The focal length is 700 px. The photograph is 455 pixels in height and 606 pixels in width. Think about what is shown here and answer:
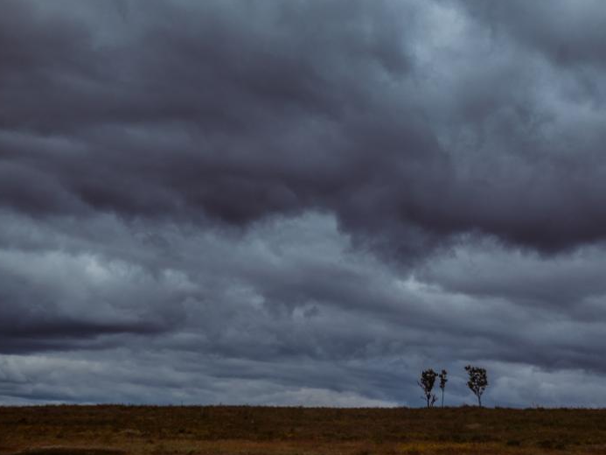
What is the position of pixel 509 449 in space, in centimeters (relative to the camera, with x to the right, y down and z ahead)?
(1643, 1767, 5540)

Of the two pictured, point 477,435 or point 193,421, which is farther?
point 193,421

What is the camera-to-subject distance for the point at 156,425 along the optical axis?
73.7 m

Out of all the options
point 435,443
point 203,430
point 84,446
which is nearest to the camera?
point 84,446

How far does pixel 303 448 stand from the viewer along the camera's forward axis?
55099 mm

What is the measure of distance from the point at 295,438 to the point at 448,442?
14.0 m

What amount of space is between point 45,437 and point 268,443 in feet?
64.9

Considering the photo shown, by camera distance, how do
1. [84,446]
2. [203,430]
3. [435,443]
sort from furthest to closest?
[203,430]
[435,443]
[84,446]

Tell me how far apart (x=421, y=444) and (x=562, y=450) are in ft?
36.5

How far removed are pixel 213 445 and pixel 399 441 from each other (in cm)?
1734

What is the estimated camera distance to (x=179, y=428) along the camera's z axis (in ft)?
235

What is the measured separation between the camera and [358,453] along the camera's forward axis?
50341 millimetres

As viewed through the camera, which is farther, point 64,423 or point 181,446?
point 64,423

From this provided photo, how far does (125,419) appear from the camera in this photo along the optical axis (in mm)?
79263

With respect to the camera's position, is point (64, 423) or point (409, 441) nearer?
point (409, 441)

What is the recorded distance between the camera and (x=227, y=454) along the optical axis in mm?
48952

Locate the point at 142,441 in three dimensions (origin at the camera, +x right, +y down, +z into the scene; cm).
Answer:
(-1353, 1798, 5831)

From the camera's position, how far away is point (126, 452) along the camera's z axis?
4714 centimetres

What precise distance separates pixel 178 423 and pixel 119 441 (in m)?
19.9

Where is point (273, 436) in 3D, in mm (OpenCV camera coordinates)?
(-2881, 20205, 67231)

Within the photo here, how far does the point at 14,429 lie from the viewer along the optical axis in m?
67.9

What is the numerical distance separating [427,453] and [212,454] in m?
15.5

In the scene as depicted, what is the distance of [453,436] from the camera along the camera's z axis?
66.6 meters
